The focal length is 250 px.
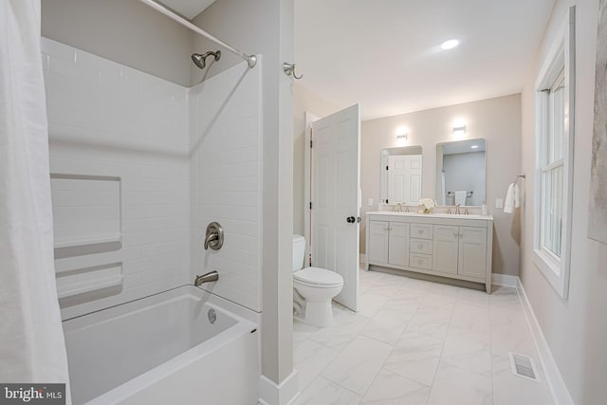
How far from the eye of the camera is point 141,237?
159 centimetres

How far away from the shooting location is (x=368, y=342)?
1.91 metres

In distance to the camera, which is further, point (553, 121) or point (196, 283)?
point (553, 121)

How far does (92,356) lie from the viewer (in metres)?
1.31

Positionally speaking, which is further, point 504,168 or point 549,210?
point 504,168

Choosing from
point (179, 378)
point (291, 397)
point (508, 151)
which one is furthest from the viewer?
point (508, 151)

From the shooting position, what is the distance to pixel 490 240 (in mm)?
2832

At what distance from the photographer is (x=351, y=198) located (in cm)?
244

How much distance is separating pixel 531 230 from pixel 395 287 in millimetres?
1479

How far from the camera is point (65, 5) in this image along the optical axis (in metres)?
1.30

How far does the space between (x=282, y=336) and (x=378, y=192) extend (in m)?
3.18

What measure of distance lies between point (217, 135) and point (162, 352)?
1445 mm

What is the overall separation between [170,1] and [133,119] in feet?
2.74

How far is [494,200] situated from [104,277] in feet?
13.4

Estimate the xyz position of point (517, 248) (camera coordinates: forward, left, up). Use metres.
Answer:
(3.02, -2.62, -0.57)

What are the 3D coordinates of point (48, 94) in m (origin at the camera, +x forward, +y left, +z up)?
(1.24, 1.28, 0.55)

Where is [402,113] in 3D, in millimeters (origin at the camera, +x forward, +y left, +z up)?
(3836, -1547, 1392)

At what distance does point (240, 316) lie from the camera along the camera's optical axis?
1450mm

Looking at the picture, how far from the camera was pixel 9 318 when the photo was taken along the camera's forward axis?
1.91ft

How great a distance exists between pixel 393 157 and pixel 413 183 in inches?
20.6

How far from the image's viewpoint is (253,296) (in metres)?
1.41

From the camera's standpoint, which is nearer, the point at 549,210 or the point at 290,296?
the point at 290,296

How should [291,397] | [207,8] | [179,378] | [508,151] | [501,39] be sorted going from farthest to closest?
[508,151] → [501,39] → [207,8] → [291,397] → [179,378]
